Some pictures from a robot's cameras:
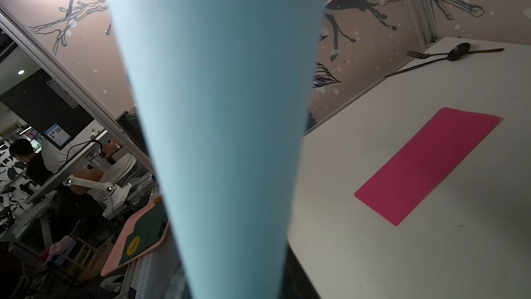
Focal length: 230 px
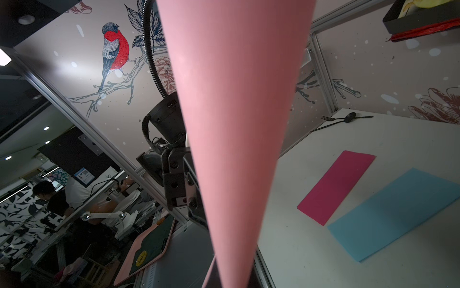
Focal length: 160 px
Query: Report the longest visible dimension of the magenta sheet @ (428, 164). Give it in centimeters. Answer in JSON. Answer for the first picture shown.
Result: {"result_cm": 29.8}
